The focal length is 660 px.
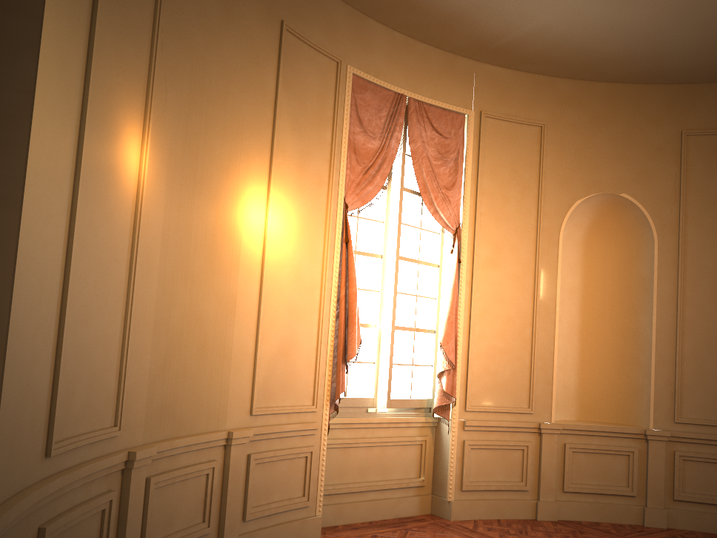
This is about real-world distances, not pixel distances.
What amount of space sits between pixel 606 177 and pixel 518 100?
1.14 metres

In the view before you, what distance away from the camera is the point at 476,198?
6133 millimetres

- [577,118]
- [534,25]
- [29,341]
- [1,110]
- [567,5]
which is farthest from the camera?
[577,118]

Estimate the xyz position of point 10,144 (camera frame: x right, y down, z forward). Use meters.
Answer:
(-0.34, -0.12, 0.67)

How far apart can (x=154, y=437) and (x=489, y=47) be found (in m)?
4.43

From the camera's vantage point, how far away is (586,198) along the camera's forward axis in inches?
250

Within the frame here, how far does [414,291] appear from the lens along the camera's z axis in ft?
19.5

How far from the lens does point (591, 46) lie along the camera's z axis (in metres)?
5.81

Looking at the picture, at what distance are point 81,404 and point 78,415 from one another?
0.05 m

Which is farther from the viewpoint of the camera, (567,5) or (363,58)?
(363,58)

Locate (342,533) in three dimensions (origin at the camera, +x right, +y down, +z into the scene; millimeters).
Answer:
(-128, 2105, 5164)

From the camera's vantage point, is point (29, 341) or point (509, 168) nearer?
point (29, 341)

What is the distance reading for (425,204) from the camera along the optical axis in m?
5.93

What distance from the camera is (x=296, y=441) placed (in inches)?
192

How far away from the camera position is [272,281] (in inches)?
186

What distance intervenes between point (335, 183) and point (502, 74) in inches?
88.5

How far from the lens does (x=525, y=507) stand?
592 cm

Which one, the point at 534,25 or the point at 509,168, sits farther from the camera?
the point at 509,168

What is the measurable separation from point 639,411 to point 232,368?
4101 millimetres

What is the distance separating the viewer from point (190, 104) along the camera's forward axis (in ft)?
12.8

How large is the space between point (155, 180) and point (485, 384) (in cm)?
365

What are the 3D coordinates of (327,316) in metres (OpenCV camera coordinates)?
(-0.24, 0.38, 5.18)

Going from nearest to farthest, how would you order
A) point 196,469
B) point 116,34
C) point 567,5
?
point 116,34
point 196,469
point 567,5
